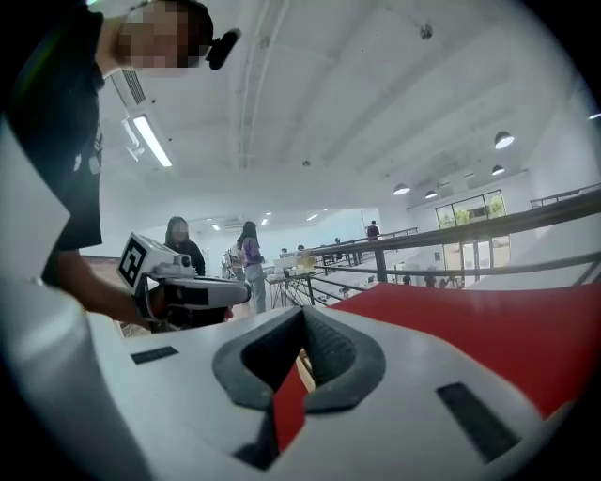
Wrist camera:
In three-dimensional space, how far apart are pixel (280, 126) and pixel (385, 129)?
2.8 m
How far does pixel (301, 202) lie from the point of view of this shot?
4.2 m
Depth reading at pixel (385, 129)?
2.9 m
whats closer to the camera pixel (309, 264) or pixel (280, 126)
pixel (309, 264)
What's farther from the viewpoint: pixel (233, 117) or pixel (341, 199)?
pixel (341, 199)
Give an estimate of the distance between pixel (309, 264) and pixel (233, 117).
2.8 m
